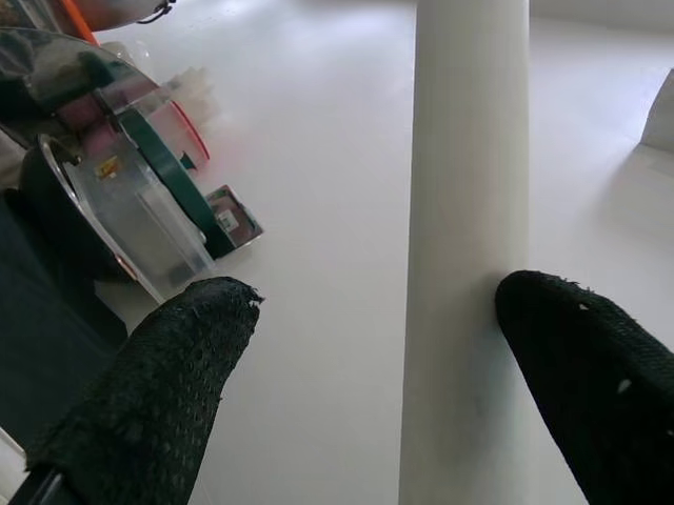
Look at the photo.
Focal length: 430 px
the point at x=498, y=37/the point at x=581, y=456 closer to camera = the point at x=581, y=456
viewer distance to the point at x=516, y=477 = 9.4 cm
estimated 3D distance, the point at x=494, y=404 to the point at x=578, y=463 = 2.7 cm
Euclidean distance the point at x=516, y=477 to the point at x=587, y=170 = 93.1 cm
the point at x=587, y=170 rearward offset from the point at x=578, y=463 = 80.0 cm
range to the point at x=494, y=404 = 9.6 cm
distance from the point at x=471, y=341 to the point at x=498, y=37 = 7.6 cm
